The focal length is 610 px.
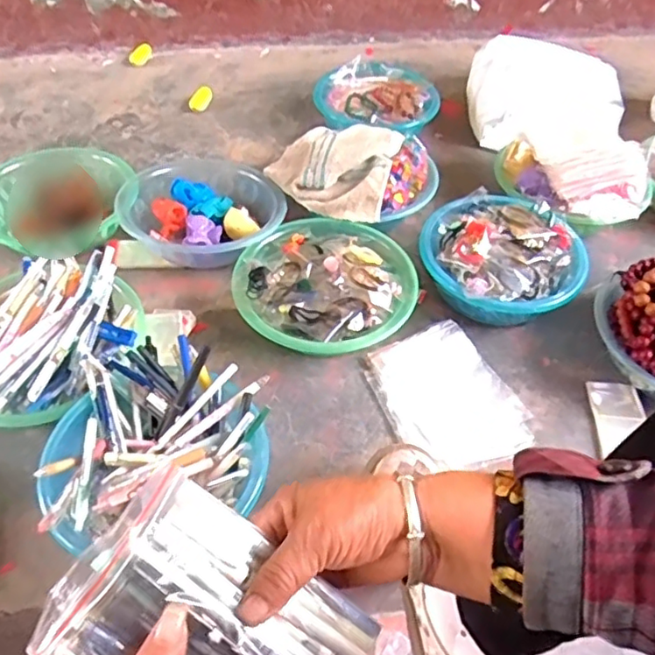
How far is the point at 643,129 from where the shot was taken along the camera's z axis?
3.902 ft

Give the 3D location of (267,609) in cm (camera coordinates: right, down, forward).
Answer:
(-3.1, 14.6, 31.7)

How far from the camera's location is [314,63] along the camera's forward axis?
54.68 inches

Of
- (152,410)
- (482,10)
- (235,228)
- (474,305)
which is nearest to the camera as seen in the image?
(152,410)

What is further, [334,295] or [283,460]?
[334,295]

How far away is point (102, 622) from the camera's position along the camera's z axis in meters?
0.297

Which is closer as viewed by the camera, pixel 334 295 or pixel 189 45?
pixel 334 295

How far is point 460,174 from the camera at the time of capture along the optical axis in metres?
1.129

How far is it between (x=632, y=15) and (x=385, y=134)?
3.136 feet

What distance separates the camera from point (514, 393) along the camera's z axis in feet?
2.577

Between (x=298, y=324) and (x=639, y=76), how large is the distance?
1151 millimetres

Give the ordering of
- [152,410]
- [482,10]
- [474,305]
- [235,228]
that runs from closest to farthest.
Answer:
[152,410] → [474,305] → [235,228] → [482,10]

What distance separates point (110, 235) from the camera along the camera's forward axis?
0.923m

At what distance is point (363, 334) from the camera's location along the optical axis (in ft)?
2.527

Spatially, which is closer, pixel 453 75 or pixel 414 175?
pixel 414 175

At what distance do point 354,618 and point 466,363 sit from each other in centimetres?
49.7

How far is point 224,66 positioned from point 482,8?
2.083 ft

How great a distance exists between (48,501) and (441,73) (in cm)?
128.1

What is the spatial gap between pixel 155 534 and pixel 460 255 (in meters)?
0.618

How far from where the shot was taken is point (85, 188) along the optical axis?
0.976 metres

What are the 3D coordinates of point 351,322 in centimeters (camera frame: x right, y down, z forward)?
(3.0, -0.6, 77.2)

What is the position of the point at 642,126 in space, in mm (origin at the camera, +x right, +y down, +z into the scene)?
(613, -391, 1197)

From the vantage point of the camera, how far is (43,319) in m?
0.688
